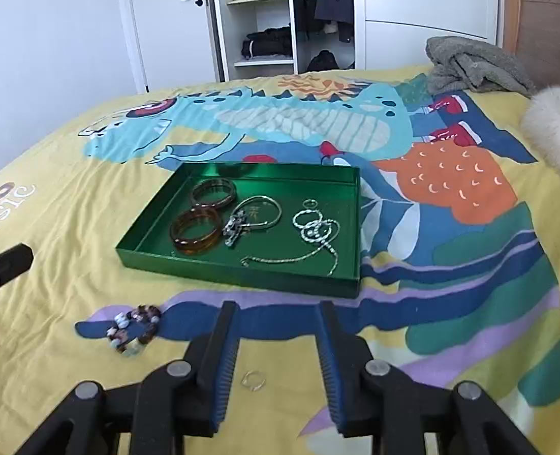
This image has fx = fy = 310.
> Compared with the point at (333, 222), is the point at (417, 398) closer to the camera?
yes
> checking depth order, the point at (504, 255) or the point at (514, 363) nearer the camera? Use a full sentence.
Of the point at (504, 255) and the point at (514, 363), the one in front from the camera's view is the point at (514, 363).
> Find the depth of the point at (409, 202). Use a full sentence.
From the look of it, the point at (409, 202) is 407 mm from the camera.
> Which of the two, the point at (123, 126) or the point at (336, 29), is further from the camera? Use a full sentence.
Looking at the point at (123, 126) and the point at (336, 29), the one further back is the point at (336, 29).
